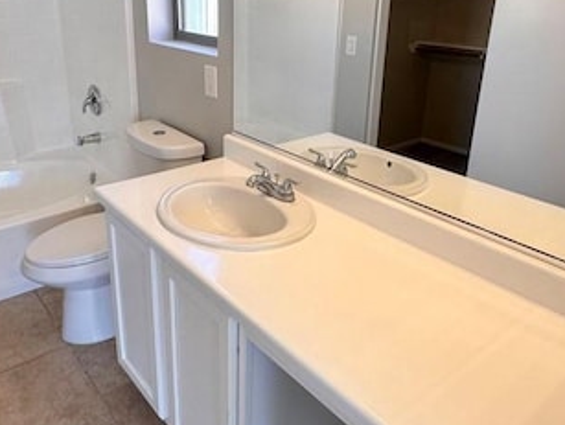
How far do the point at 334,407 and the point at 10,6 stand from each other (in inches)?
111

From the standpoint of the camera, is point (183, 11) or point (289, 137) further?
point (183, 11)

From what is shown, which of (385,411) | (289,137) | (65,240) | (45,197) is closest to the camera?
(385,411)

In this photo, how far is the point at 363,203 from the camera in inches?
53.6

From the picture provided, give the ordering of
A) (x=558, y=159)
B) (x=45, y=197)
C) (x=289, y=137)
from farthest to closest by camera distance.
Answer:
1. (x=45, y=197)
2. (x=289, y=137)
3. (x=558, y=159)

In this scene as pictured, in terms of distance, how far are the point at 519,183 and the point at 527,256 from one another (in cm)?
16

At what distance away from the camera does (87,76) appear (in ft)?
8.83

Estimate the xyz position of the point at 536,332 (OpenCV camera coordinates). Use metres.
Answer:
(0.47, 0.21, 1.00)

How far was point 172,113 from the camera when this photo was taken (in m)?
2.12

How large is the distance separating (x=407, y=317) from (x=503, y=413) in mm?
236

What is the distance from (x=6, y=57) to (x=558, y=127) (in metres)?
2.82

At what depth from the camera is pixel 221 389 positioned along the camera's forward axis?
1171mm

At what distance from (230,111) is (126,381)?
1.08m

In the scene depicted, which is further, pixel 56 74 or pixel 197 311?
pixel 56 74

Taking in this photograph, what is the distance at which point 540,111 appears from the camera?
1060mm

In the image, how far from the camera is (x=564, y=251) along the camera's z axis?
106cm

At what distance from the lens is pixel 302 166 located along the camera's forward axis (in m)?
1.54

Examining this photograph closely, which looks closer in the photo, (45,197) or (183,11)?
(183,11)

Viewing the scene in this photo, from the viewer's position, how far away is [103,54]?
2.45m

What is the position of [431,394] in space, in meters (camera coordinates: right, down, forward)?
(0.23, 0.28, 0.84)

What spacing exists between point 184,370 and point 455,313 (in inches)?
27.5

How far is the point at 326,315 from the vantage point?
3.28ft

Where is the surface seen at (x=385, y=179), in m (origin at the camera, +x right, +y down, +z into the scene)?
(0.27, -0.10, 1.36)
